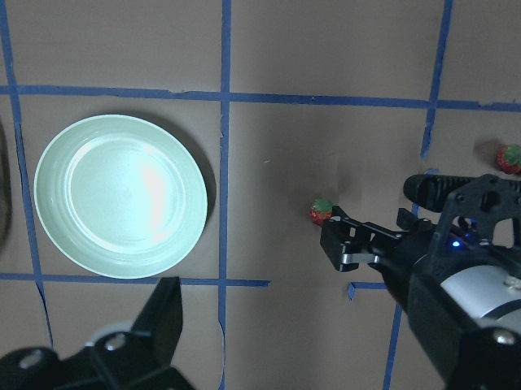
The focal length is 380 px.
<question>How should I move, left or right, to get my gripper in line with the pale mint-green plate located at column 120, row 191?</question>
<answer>left</answer>
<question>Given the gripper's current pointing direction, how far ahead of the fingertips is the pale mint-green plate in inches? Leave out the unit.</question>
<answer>11.5</answer>
